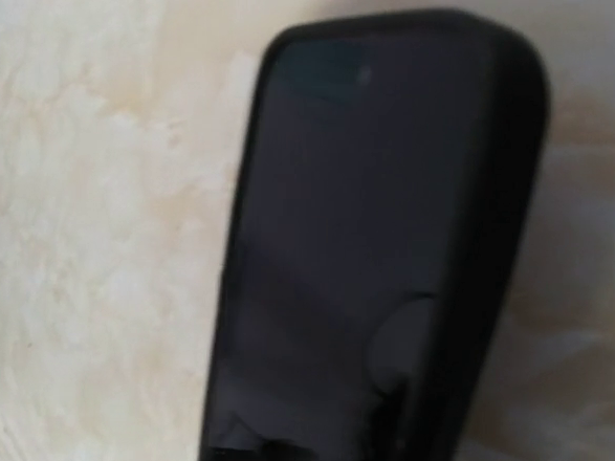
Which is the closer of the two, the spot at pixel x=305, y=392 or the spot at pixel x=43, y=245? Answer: spot at pixel x=305, y=392
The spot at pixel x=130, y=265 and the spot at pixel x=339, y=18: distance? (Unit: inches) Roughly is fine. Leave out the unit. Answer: 4
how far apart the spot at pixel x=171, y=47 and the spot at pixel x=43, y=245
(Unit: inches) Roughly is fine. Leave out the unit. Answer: 4
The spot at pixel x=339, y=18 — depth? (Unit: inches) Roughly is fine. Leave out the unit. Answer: 4
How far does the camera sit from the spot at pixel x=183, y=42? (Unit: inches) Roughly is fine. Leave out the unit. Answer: 6
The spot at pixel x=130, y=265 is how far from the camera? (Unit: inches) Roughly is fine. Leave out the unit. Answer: 7
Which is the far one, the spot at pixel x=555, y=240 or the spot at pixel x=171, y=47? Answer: spot at pixel x=171, y=47
